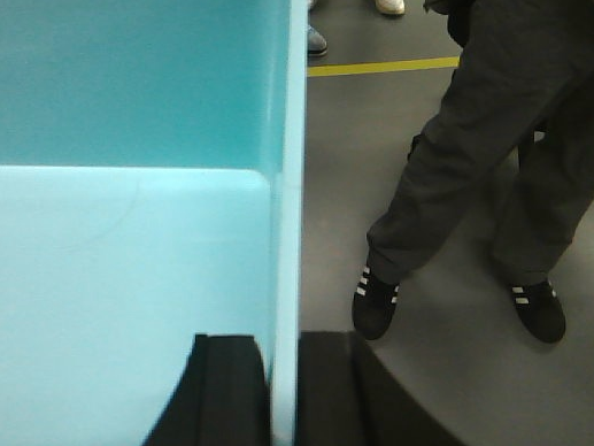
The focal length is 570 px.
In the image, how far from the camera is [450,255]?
1469 mm

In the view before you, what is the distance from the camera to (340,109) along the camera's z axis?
180.7 centimetres

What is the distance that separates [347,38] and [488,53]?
126.2 cm

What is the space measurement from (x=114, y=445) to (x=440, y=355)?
1176mm

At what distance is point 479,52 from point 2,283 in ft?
2.705

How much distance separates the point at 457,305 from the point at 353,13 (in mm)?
1284

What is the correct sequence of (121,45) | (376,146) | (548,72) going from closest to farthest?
(121,45) → (548,72) → (376,146)

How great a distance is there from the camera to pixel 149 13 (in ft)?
0.688

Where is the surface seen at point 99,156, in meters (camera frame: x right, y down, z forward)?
(-0.090, -0.030, 0.255)

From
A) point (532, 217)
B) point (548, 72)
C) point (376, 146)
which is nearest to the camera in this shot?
point (548, 72)

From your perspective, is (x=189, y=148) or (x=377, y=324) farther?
(x=377, y=324)

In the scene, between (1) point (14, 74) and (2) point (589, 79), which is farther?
(2) point (589, 79)

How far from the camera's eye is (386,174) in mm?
1623

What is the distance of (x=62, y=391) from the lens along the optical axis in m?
0.209

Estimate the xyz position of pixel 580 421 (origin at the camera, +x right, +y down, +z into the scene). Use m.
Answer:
(0.579, 0.406, 1.206)

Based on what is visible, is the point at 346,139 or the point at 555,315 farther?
the point at 346,139

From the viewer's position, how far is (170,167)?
263 mm

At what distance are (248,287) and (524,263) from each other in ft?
3.949

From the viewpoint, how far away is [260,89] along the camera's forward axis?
231mm

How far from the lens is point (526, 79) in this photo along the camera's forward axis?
860 mm

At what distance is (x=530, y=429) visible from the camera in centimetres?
119.2

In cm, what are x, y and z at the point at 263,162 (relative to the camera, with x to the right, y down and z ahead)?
(-1.5, -2.7, 25.9)

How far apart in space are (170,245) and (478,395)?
113.8 centimetres
